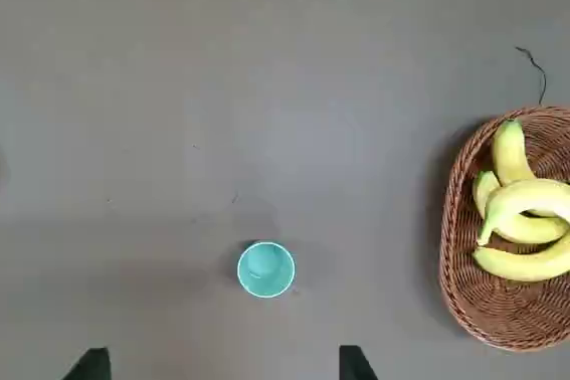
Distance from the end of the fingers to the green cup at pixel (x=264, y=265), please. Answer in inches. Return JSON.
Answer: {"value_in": 17.6}
